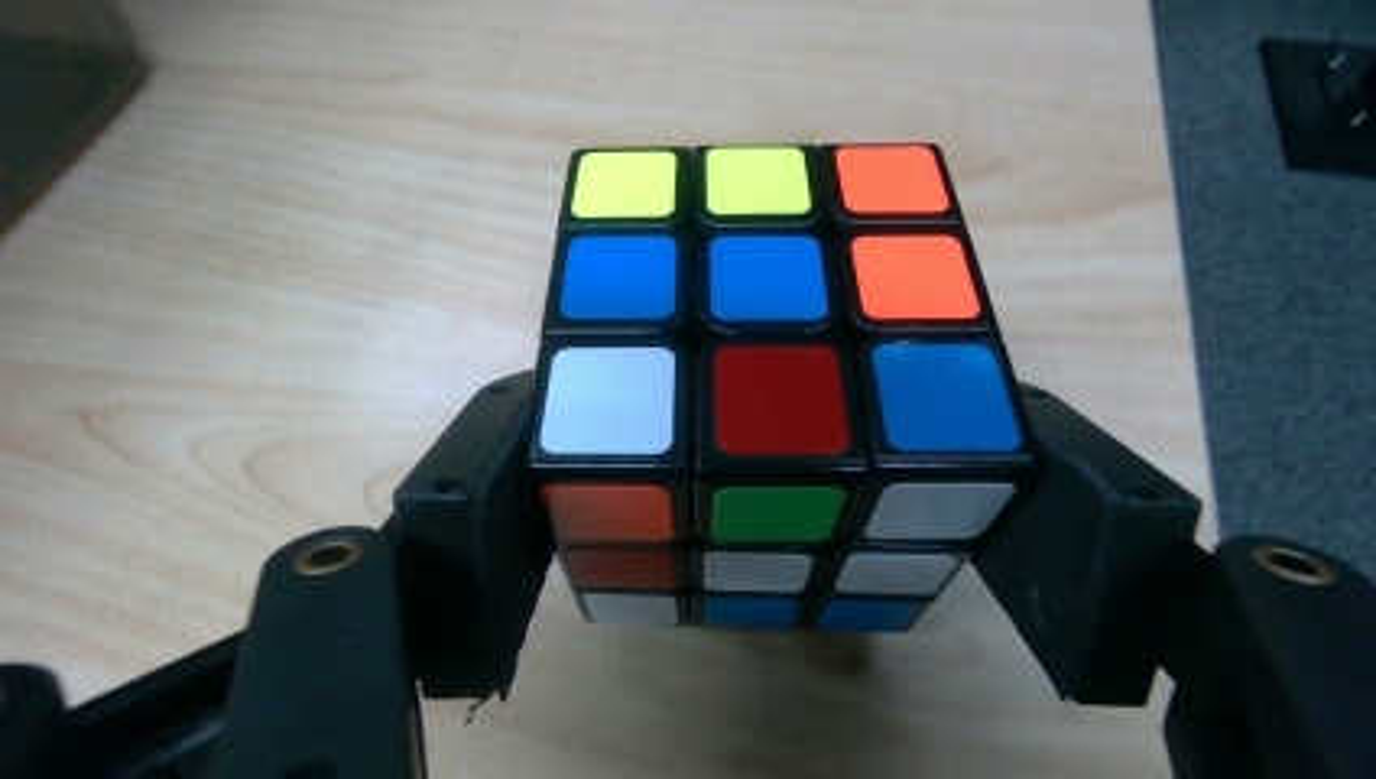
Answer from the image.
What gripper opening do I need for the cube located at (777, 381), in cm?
My estimate is 5.0 cm.
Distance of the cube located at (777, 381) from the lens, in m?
About 0.073 m from the camera.
